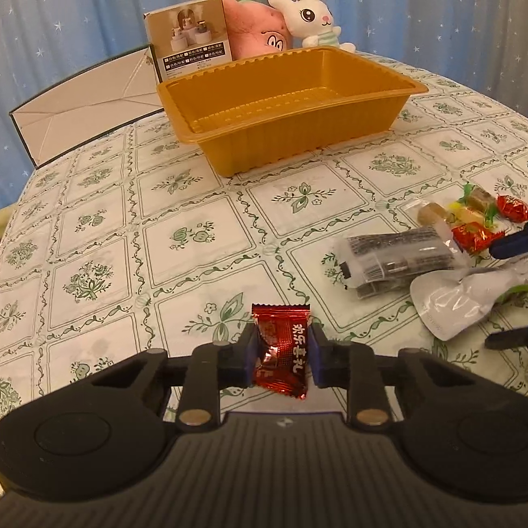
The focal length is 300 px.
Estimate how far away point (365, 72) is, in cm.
34.1
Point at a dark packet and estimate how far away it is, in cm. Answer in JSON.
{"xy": [398, 256], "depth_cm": 17.9}
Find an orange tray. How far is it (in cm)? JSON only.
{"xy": [292, 110], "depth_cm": 23.7}
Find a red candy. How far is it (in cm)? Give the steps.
Pixel: (282, 350)
Opposite edges: (279, 393), (281, 305)
Apparent size = √((281 − 279)² + (393 − 305)²) = 88 px
Actual size ≈ 4.5 cm
Distance from the camera = focal length × actual size / apparent size = 300 × 4.5 / 88 = 15.3 cm
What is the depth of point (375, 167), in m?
0.28
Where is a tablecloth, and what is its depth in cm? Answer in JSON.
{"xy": [195, 228], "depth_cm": 24.4}
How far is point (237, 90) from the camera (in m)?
0.38
